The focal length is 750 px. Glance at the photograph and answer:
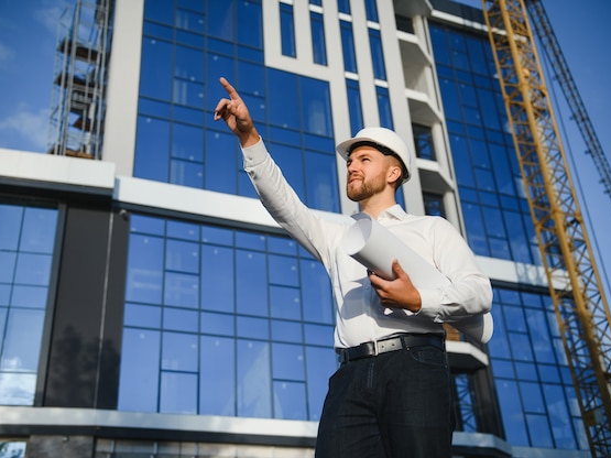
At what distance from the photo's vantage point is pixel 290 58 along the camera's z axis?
31915 mm

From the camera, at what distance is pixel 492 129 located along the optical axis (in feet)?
126

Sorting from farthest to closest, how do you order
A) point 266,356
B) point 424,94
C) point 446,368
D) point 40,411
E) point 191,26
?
point 424,94, point 191,26, point 266,356, point 40,411, point 446,368

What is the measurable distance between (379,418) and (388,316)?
481mm

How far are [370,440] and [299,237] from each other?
3.92 ft

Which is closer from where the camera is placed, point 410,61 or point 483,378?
point 483,378

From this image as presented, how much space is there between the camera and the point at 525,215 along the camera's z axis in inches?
1455

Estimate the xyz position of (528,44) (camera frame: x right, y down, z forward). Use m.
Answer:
(13.13, -10.84, 44.56)

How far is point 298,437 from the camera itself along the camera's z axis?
942 inches

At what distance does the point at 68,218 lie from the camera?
2446 centimetres

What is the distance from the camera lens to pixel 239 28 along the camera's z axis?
1233 inches

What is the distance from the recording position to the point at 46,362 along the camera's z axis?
2183 cm

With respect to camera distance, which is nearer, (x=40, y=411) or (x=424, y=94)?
(x=40, y=411)

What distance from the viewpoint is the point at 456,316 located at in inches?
132

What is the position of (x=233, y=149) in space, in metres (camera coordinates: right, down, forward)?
(-2.70, -3.01, 28.36)

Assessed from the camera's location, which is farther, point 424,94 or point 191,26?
point 424,94

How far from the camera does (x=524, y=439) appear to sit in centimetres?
3010

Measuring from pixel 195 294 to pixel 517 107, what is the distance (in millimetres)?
24240

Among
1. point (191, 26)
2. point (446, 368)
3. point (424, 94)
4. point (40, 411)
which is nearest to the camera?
point (446, 368)

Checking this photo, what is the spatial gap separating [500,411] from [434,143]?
43.4ft

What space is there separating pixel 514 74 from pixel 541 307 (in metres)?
13.8

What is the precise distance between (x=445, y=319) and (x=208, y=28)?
28763 mm

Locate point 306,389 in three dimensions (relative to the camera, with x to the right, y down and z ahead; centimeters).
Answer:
(4, 534, 2513)
